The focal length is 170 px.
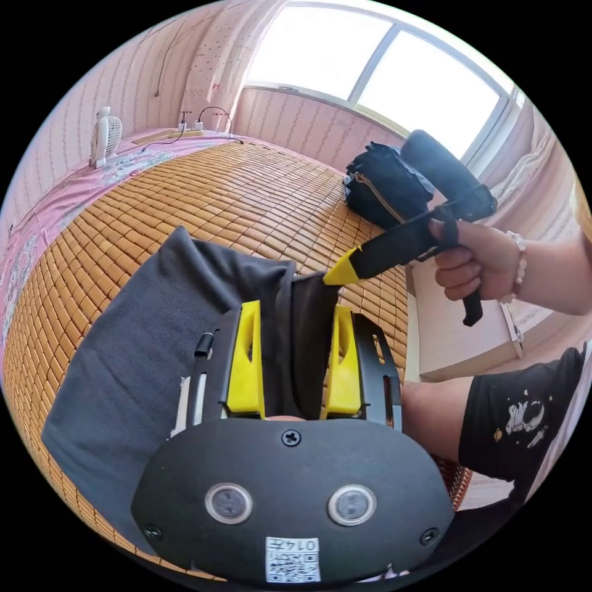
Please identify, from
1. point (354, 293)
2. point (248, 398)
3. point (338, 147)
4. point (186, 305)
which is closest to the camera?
point (248, 398)

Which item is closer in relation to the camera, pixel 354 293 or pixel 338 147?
pixel 354 293

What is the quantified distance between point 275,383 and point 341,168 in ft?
4.533

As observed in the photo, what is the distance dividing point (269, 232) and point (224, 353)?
270 millimetres

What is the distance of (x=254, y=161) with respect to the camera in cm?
47.6

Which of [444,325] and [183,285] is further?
[444,325]

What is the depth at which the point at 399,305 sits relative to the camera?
317 mm

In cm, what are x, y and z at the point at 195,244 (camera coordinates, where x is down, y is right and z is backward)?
(-8.3, -14.7, -21.8)

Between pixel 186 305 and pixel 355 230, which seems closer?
pixel 186 305

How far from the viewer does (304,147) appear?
98.1cm

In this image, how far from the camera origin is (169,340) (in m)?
0.161

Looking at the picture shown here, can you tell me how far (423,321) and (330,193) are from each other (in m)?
1.177

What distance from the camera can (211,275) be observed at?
0.681ft

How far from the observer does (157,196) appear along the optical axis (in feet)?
0.886

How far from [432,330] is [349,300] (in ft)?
3.784

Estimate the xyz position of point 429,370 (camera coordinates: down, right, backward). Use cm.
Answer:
(43.5, 83.3, -86.4)

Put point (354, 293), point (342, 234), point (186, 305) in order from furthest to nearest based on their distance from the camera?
point (342, 234)
point (354, 293)
point (186, 305)

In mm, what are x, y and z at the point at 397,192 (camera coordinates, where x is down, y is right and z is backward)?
(-277, 252, -345)

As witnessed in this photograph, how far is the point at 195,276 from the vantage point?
0.202 metres

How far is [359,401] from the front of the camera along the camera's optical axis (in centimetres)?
6.2

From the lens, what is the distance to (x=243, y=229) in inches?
11.21

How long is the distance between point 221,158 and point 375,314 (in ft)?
2.197

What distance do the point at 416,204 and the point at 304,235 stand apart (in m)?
0.317
